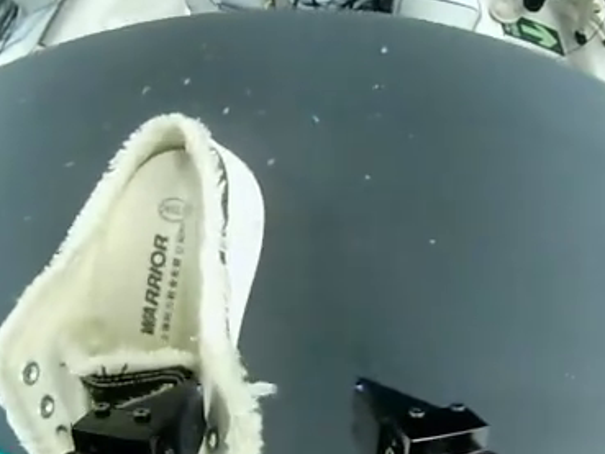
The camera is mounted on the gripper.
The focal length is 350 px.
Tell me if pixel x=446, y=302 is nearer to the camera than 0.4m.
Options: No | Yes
Yes
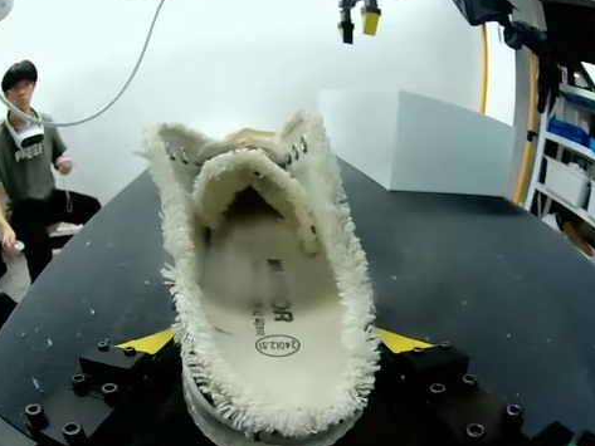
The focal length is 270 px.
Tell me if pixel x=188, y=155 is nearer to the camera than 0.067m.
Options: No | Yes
No
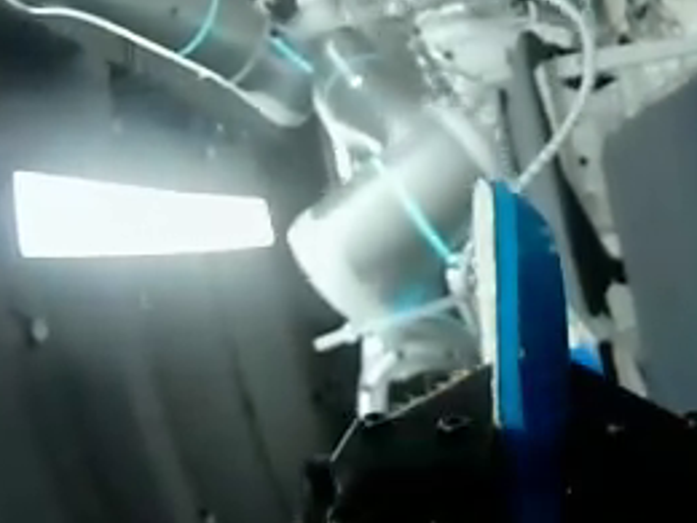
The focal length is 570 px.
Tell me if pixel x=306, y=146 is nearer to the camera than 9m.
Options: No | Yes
Yes
